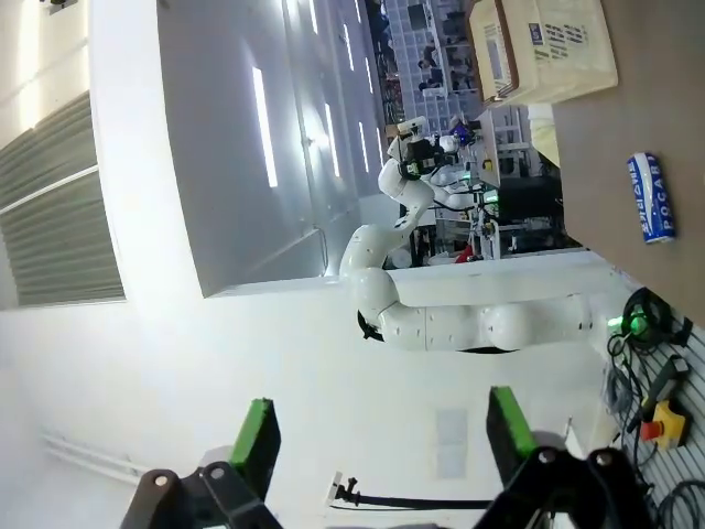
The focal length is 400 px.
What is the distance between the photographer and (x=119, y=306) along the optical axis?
2.355m

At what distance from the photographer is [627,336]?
71.7cm

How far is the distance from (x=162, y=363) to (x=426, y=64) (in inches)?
217.13

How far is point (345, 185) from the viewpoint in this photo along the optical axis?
193.23 inches

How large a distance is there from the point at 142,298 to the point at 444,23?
549.9 cm

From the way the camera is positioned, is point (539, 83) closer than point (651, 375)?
Yes

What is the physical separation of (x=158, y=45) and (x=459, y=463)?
3.029m

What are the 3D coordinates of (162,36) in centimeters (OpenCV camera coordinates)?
(-116.0, -141.0, 187.2)

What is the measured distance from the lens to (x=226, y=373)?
2.281m

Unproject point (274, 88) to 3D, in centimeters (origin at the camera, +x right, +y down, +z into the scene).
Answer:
(-74.5, -166.6, 327.0)

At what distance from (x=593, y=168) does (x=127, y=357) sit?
9.375 ft

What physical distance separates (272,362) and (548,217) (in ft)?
8.024

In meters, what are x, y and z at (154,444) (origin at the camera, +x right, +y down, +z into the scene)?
(-1.581, 1.325, 2.635)

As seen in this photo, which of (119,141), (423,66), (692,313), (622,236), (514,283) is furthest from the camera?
(423,66)

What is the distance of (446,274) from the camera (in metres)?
1.893

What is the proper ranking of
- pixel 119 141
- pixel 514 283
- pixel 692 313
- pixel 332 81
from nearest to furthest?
1. pixel 692 313
2. pixel 514 283
3. pixel 119 141
4. pixel 332 81

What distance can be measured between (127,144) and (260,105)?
1288 mm

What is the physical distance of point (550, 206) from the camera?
273.6 cm

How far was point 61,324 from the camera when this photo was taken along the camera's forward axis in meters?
2.539

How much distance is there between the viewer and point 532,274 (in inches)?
69.88

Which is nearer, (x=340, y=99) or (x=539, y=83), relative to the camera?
(x=539, y=83)

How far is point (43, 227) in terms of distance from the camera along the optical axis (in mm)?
2533

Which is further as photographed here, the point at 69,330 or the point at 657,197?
the point at 69,330
